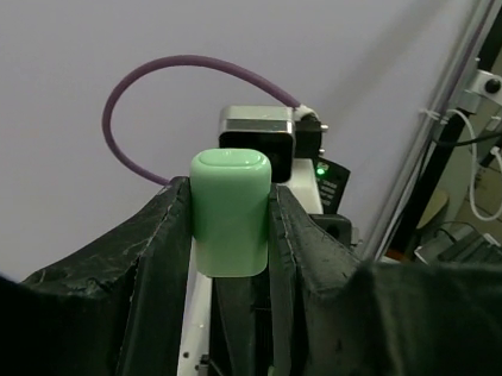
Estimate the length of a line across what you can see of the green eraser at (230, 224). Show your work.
Physical span ≈ 4.0 cm
Edges: (230, 149), (230, 276)
Span in pixels = 276 - 149 = 127 px
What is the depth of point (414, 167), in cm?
74.2
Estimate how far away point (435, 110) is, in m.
0.73
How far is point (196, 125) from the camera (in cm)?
72.8
